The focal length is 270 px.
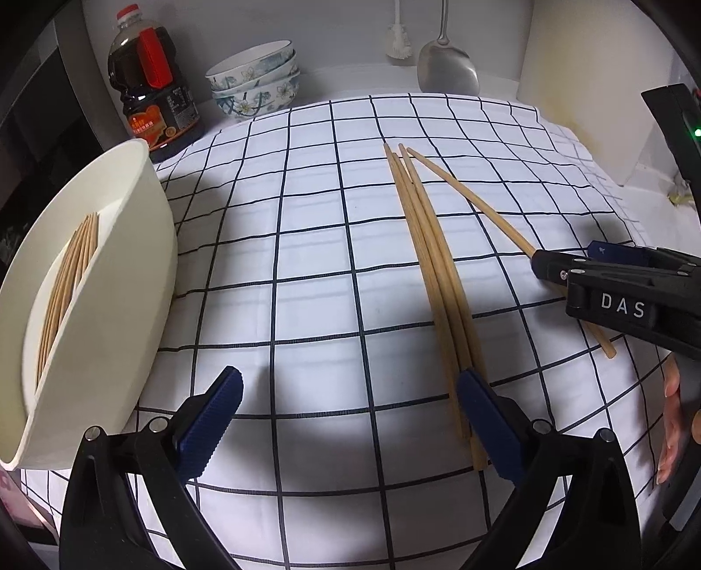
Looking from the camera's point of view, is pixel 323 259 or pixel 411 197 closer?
pixel 323 259

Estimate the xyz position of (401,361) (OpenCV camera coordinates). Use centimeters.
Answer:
(2.5, 3.7, 12.5)

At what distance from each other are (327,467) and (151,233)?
0.148 m

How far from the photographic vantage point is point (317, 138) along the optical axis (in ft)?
0.789

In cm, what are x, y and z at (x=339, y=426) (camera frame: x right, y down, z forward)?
(-0.5, 6.4, 11.0)

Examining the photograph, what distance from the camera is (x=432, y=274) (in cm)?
14.8

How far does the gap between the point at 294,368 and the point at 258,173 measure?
6.93 inches

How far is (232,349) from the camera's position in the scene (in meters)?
0.132

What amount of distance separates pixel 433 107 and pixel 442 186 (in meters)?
0.145

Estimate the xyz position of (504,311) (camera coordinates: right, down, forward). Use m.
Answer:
(0.087, 0.014, 0.135)

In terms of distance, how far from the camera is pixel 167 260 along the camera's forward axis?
136 mm

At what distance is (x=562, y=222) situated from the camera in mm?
170

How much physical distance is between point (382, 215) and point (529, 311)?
11.3 cm

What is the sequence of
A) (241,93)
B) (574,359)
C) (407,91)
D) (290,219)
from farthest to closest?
(407,91) > (241,93) > (290,219) > (574,359)

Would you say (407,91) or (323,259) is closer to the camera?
(323,259)

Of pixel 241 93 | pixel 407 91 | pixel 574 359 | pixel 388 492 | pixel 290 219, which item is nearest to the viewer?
pixel 388 492

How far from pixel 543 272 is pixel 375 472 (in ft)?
0.476

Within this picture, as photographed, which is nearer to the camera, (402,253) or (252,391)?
(252,391)

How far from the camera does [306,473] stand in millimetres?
98

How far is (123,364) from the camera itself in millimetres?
93

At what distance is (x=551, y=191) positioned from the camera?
189 mm

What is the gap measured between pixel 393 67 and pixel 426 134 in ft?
0.658

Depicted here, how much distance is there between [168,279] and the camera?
13.7 cm
